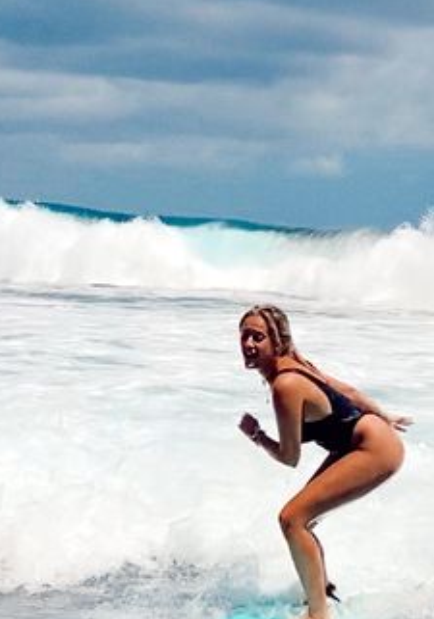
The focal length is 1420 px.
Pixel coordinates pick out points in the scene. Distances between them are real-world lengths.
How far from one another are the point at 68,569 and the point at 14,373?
6.41m

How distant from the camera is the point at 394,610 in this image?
787cm

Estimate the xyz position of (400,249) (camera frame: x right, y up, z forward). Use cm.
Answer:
(512, 167, 3955)

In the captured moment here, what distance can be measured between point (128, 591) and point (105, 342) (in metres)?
10.6

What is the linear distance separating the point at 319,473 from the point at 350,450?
0.19 meters

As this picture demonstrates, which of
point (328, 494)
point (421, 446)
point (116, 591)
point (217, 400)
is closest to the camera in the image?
point (328, 494)

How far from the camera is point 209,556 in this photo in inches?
361

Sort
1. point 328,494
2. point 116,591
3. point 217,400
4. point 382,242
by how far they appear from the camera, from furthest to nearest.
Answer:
point 382,242 > point 217,400 > point 116,591 > point 328,494

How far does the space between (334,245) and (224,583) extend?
114ft

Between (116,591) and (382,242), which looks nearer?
(116,591)

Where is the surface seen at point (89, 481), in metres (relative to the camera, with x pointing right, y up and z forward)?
(-0.93, -1.26, 10.49)

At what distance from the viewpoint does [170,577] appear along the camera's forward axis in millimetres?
8843

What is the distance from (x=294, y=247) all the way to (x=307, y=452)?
110 feet

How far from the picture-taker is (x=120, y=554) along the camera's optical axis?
30.1ft

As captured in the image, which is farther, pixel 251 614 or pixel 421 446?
pixel 421 446

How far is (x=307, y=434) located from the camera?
7.16m

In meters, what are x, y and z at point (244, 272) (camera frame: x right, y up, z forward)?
(0.82, 1.11, 43.12)

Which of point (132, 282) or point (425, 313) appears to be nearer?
point (425, 313)

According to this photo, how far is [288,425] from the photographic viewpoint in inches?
272

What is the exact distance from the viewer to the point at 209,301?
31.0 m

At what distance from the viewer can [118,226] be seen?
4429 centimetres

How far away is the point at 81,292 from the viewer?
32828 mm

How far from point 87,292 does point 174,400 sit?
761 inches
